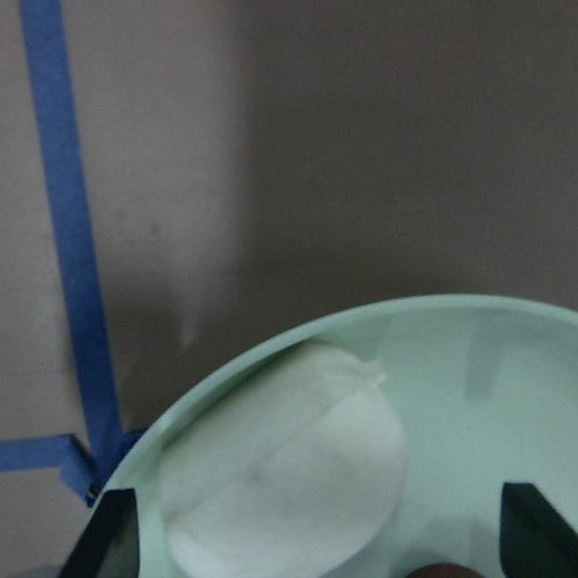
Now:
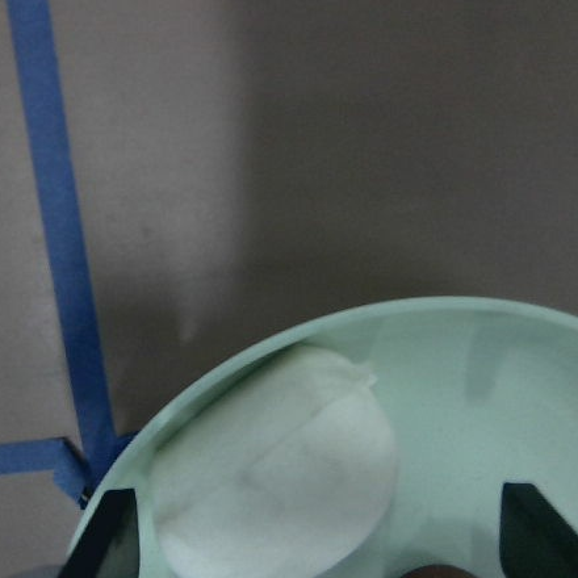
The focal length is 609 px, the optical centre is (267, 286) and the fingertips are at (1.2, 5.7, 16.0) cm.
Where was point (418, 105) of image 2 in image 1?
[428, 104]
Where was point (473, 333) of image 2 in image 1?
[481, 331]
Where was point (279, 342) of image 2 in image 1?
[290, 339]
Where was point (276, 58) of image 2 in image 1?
[286, 56]
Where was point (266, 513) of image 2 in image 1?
[276, 510]
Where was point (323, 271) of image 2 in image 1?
[329, 269]
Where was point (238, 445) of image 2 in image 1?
[248, 443]
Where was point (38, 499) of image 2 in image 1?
[45, 497]
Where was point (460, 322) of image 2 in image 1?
[468, 320]
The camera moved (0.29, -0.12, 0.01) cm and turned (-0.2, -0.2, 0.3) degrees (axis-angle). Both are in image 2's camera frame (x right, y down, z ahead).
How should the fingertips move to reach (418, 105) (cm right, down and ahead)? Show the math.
Same point in image 1: (428, 104)
Lens distortion: small, but there's too little parallax to triangulate reliably
Depth ≈ 16.1 cm
Right of the camera = (x - centre x) × depth / focal length = (418 - 267) × 16.1 / 609 = 4.0 cm
Down from the camera = (y - centre y) × depth / focal length = (105 - 286) × 16.1 / 609 = -4.8 cm
From the fingertips = (right, down, depth) - fingertips = (4.0, -4.8, 16.1) - (1.2, 5.7, 16.0) = (2.8, -10.5, 0.1) cm
If I closed now, would that point be between the fingertips? no
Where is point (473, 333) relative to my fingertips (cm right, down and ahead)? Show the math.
Same point in image 1: (481, 331)
Lens distortion: small
Corrected for the turn = (481, 331) rotated by (0.2, 0.2, -0.3) degrees = (484, 328)
Parallax in x = 484 - 473 = 11 px
Pixels from centre = 484 - 267 = 217 px
Depth = (focal length × move right - pixels from centre × move ahead) / parallax = (609 × 0.29 - 217 × 0.01) / 11 = (176.61 - 2.17) / 11 = 174.44 / 11 = 15.9 cm
Right of the camera = (x - centre x) × depth / focal length = (473 - 267) × 15.9 / 609 = 5.4 cm
Down from the camera = (y - centre y) × depth / focal length = (333 - 286) × 15.9 / 609 = 1.2 cm
From the fingertips = (right, down, depth) - fingertips = (5.4, 1.2, 15.9) - (1.2, 5.7, 16.0) = (4.2, -4.5, -0.1) cm
If I closed now, would that point be between the fingertips? no
